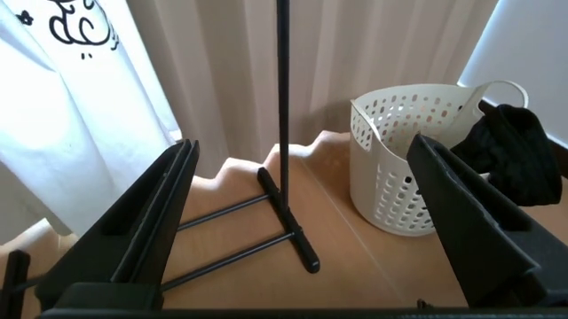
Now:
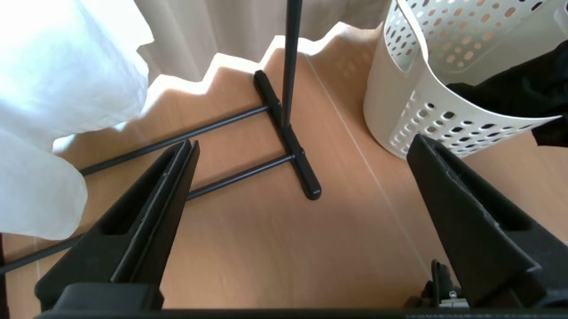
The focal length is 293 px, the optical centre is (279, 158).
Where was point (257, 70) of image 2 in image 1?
[260, 167]
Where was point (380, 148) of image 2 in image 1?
[369, 225]
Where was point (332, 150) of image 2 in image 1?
[327, 228]
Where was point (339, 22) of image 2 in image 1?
[323, 131]
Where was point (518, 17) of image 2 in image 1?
[451, 116]
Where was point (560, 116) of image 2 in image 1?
[488, 173]
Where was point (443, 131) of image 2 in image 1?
[410, 195]
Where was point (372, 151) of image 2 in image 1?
[362, 228]
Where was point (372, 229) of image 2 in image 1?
[371, 298]
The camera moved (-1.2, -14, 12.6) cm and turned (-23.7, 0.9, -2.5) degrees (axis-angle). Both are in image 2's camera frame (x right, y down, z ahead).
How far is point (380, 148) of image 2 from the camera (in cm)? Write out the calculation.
Match in image 1: (369, 225)
Lens distortion: small
Corrected for the turn = (369, 225) rotated by (23.7, -0.9, 2.5) degrees = (363, 106)
Disparity in y = 106 - 148 = -42 px
Pixels from centre = 106 - 158 = -52 px
Depth = (focal length × move down - pixels from centre × move ahead) / disparity = (293 × (-14) - (-52) × 12.6) / (-42) = (-4102 - (-655.2)) / (-42) = -3446.8 / (-42) = 82.1 cm
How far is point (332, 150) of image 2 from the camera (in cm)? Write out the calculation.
Match in image 1: (327, 228)
Lens distortion: small
Corrected for the turn = (327, 228) rotated by (23.7, -0.9, 2.5) degrees = (321, 107)
Disparity in y = 107 - 150 = -43 px
Pixels from centre = 107 - 158 = -51 px
Depth = (focal length × move down - pixels from centre × move ahead) / disparity = (293 × (-14) - (-51) × 12.6) / (-43) = (-4102 - (-642.6)) / (-43) = -3459.4 / (-43) = 80.5 cm
